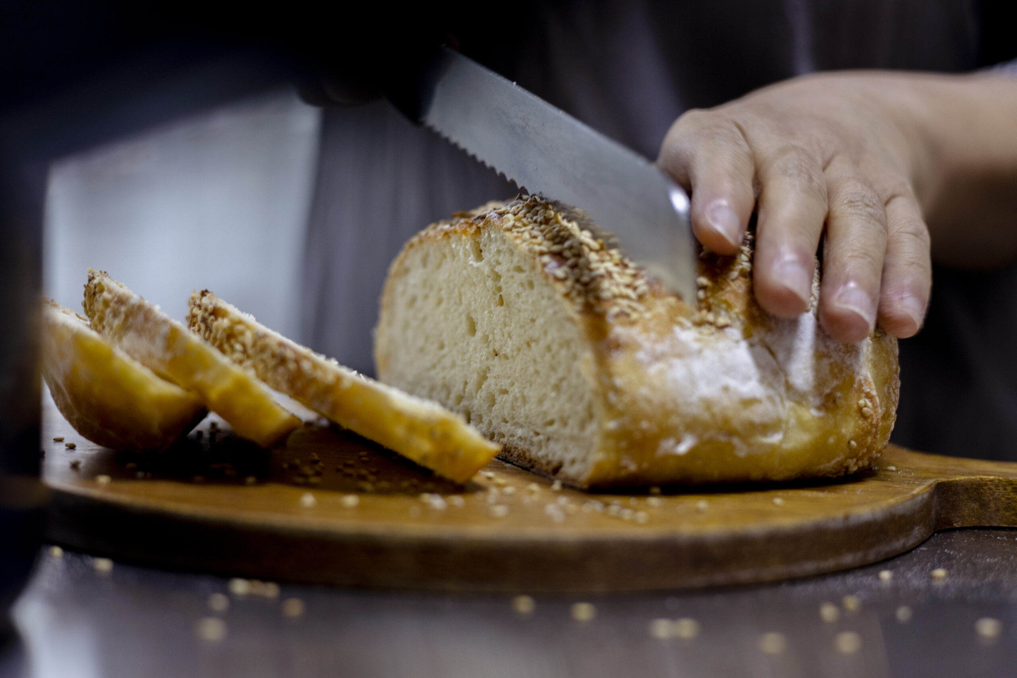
### Point (314, 378) from the serrated knife seen at (561, 162), distance?
a: 120 mm b: 65 mm c: 35 mm
a: 120 mm

### Point (608, 578) and point (807, 205): distance?
a: 360 mm b: 165 mm
b: 165 mm

### Guess how far the serrated knife seen at (561, 162) is from the lens.
a: 121 mm b: 394 mm c: 179 mm d: 266 mm
b: 394 mm

### Does point (807, 205) or point (608, 578) sit farther from the camera?
a: point (807, 205) b: point (608, 578)
a: point (807, 205)

### From the camera's point of view, is point (809, 400) more than 800 mm away?
a: No b: Yes
a: No

### If I'm looking through this camera, how far away is point (314, 378)?
a: 1410 mm b: 902 mm c: 368 mm d: 576 mm
c: 368 mm

